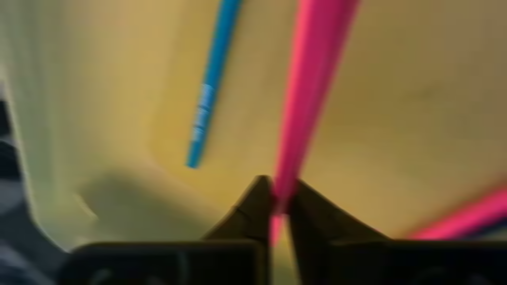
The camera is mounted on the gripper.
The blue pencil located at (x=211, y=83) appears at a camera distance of 13 centimetres.
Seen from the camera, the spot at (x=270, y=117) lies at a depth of 13 centimetres.
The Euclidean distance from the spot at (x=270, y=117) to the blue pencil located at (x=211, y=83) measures 3 centimetres.
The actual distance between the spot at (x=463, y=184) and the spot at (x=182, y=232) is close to 17 centimetres.
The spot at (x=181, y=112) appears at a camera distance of 15 centimetres.
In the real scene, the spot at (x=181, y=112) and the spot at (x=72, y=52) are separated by 7 centimetres, point to point.
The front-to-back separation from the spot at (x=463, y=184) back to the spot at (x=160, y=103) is 4 centimetres.
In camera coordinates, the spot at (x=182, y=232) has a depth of 19 centimetres.
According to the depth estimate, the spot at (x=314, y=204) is 8 centimetres from the camera.
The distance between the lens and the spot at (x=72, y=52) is 15 centimetres.
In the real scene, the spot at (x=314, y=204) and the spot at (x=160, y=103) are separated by 11 centimetres, point to point.
